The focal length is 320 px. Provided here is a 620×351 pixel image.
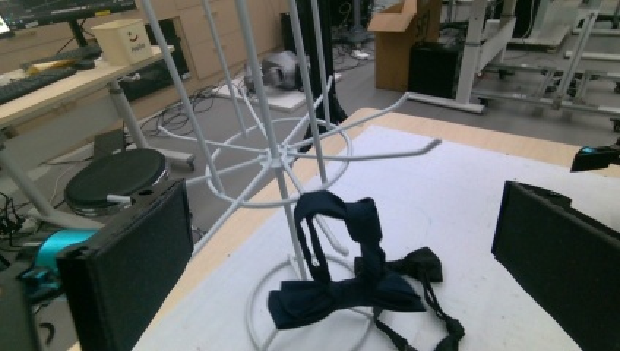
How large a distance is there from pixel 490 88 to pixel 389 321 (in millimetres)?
2278

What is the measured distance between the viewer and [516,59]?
2493 mm

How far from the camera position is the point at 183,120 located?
2.328m

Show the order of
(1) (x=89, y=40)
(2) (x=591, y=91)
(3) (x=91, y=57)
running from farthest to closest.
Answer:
(2) (x=591, y=91), (1) (x=89, y=40), (3) (x=91, y=57)

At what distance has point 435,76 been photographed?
1.999 metres

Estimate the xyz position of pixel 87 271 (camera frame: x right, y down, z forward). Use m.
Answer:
(-0.036, 0.016, 0.051)

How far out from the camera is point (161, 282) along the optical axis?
7.4cm

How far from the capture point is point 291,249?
1.363 ft

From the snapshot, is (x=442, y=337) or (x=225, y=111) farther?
(x=225, y=111)

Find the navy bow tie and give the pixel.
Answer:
[344,291]

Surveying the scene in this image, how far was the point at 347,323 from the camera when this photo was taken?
329 mm

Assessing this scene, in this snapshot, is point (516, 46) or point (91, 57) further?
point (516, 46)

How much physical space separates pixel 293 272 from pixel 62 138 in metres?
1.663

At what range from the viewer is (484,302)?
0.331 metres

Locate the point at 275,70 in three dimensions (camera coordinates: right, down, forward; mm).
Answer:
(-250, -755, 2291)

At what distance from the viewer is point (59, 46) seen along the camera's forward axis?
1906 millimetres

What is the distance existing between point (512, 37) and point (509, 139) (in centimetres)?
272.5

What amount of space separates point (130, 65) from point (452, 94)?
5.914 ft
